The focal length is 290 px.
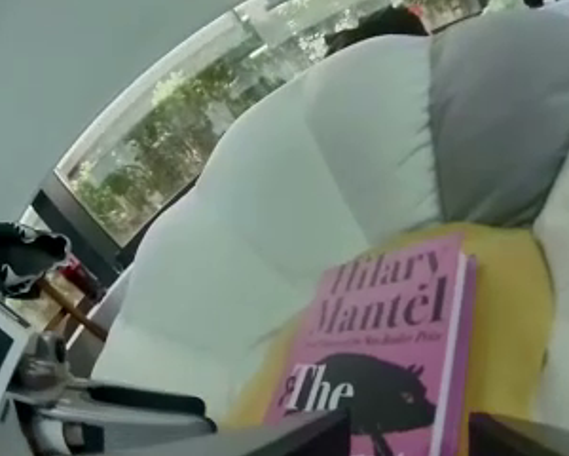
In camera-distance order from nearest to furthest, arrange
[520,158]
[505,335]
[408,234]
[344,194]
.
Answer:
1. [505,335]
2. [520,158]
3. [408,234]
4. [344,194]

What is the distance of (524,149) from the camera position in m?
0.225

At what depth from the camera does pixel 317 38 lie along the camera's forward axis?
923mm

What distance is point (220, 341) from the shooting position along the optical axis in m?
0.421

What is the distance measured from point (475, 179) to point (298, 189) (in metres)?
0.268

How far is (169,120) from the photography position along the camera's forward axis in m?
1.000

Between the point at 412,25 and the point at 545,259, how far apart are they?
685 millimetres

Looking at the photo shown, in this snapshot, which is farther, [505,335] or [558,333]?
[505,335]

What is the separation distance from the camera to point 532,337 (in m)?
0.129

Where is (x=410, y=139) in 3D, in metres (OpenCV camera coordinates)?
(0.161, -0.126, 0.359)

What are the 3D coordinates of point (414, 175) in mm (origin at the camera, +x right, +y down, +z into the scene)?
(170, -76, 362)

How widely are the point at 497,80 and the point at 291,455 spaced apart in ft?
1.207

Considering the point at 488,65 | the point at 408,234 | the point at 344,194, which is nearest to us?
the point at 488,65

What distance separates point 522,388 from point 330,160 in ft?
1.295

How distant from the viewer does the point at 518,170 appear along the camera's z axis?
23.2cm

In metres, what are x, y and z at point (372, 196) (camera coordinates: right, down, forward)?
(0.123, -0.048, 0.404)

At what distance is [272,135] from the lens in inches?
19.80

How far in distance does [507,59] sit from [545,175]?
0.470 feet

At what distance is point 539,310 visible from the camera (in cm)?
14.0

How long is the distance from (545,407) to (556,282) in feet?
0.331

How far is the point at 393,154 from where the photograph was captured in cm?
37.6

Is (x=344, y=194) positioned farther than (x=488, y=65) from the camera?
Yes

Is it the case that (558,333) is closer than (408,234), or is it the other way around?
(558,333)
